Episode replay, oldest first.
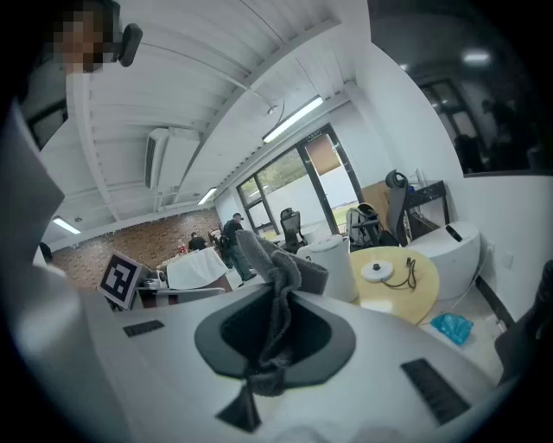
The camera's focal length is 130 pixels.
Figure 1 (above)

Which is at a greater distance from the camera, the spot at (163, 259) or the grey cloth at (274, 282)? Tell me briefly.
The spot at (163, 259), I'd say.

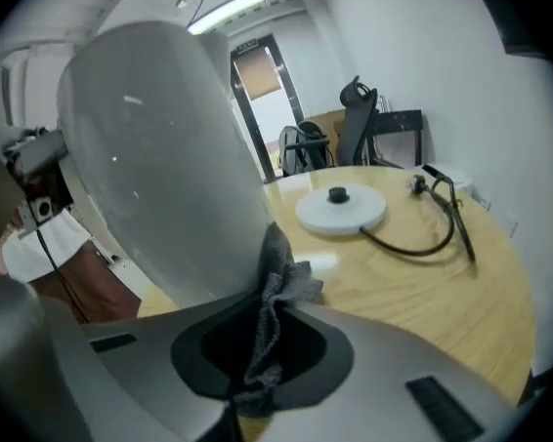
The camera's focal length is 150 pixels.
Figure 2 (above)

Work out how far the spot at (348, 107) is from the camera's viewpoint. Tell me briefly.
I'd estimate 2.8 ft.

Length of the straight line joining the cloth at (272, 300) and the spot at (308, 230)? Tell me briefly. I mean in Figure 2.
0.4 ft or so.

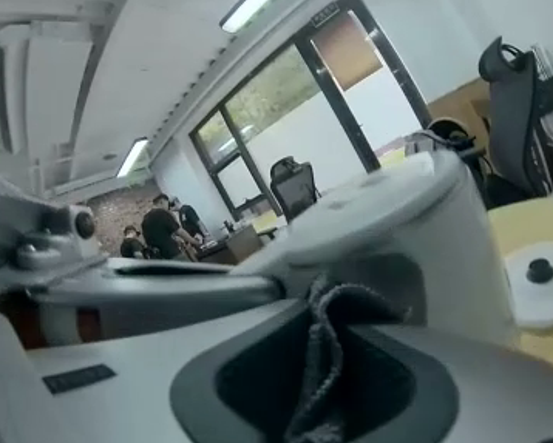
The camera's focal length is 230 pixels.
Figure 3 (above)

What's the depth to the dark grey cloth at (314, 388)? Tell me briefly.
Roughly 0.3 ft.

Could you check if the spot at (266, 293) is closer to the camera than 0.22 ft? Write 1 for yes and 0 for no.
0

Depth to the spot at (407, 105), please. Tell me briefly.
Depth: 6.6 ft.

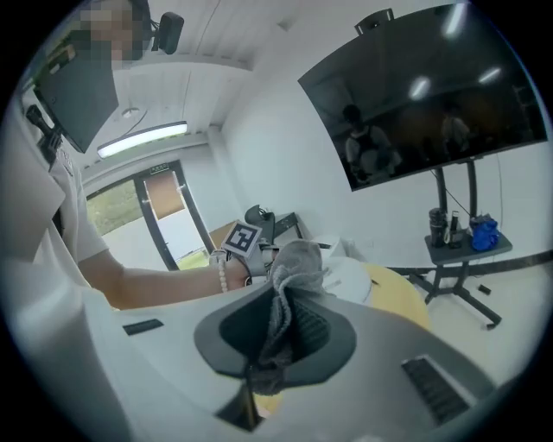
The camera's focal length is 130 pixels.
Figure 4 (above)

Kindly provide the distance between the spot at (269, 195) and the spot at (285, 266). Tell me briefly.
About 5.6 ft.

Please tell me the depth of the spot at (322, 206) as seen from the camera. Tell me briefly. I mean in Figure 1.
It's roughly 9.6 ft from the lens.

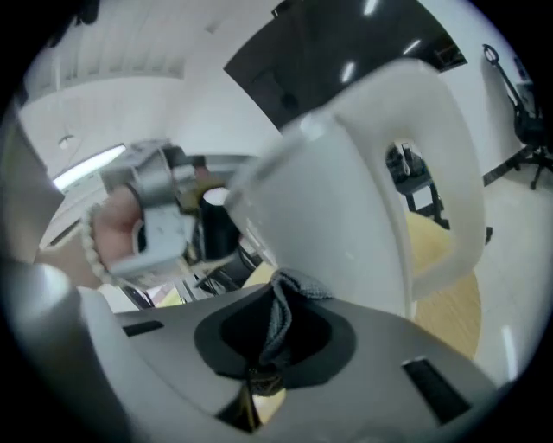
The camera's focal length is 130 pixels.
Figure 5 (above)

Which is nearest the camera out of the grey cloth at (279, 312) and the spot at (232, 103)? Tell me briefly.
The nearer one is the grey cloth at (279, 312).

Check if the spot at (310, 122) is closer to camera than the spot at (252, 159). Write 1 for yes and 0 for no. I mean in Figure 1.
1

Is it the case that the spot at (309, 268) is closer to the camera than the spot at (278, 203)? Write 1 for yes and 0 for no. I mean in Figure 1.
1

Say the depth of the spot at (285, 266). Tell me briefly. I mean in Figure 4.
It's roughly 0.3 ft from the lens.

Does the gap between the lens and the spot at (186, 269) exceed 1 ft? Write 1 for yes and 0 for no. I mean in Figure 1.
1

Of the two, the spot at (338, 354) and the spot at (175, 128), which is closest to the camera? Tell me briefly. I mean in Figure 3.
the spot at (338, 354)

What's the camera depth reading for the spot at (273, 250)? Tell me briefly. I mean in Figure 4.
The camera is 0.8 ft from the spot at (273, 250).

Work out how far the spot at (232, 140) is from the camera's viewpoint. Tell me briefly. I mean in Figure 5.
Depth: 3.7 ft.

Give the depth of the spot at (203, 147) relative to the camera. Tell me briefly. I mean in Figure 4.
Maybe 7.0 ft.

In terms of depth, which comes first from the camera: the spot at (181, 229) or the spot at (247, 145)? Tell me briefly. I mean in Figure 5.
The spot at (181, 229) is closer to the camera.

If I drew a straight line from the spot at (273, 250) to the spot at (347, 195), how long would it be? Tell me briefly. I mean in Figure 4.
About 3.4 ft, straight-line.

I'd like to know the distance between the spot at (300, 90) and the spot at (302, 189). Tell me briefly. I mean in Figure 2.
~7.2 ft

